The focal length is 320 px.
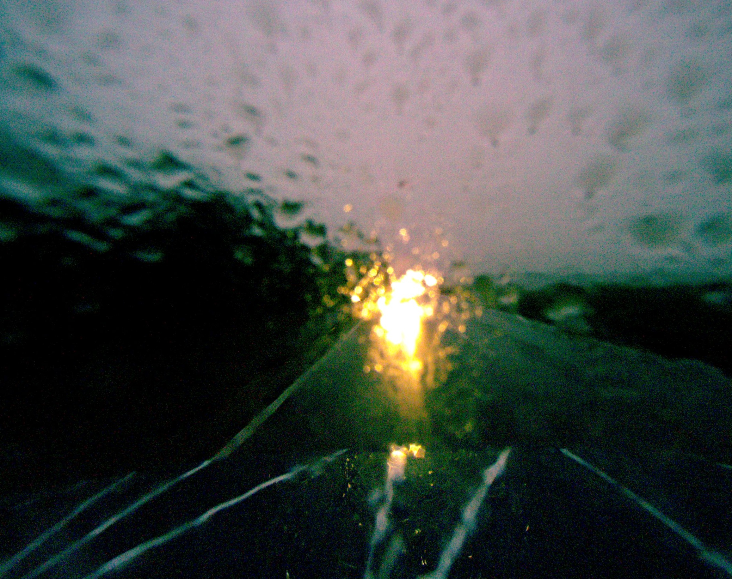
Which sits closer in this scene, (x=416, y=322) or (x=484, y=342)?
(x=484, y=342)

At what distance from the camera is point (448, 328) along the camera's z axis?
11.3 m

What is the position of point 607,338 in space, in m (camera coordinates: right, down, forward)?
(7.26, 1.47, 8.94)

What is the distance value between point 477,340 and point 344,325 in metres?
6.45

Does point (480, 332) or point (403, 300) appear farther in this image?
point (403, 300)

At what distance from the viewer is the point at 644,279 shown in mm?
2073

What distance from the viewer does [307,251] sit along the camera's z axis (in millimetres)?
29110

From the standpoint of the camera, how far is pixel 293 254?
2632 cm

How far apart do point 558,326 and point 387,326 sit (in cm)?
651

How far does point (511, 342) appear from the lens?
8570 millimetres

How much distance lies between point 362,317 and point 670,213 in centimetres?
1567

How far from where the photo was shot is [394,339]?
9.53m

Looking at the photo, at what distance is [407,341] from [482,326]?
403cm

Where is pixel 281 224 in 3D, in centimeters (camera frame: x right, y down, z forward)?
(-483, -377, 1928)

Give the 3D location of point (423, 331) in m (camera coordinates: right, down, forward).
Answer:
(1.96, 1.44, 10.74)

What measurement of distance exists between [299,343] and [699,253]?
1007 centimetres

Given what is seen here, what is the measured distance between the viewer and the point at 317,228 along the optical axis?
3398 cm

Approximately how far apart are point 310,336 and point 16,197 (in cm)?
858

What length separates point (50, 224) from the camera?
8468 mm

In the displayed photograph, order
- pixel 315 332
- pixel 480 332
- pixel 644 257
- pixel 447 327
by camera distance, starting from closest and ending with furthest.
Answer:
pixel 644 257
pixel 480 332
pixel 447 327
pixel 315 332

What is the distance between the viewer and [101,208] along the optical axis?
9.83m

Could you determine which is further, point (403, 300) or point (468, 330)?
point (403, 300)

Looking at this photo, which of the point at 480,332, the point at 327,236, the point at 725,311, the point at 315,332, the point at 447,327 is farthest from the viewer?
the point at 327,236
